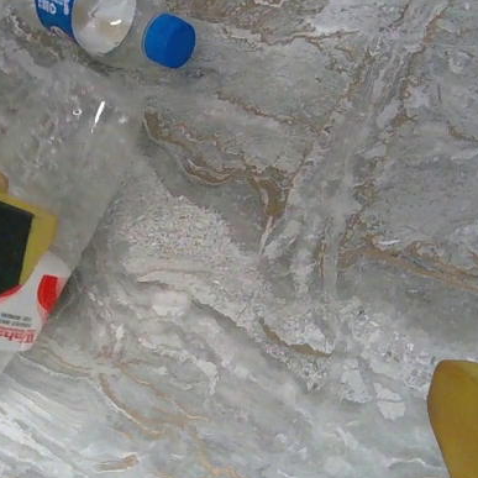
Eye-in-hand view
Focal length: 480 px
- The blue cap: how wide? (Unit: inches) Number only.
= 1.2
- what is distance of the blue-capped bottle to the camera
(Unit: inches) Number only.
= 12.1
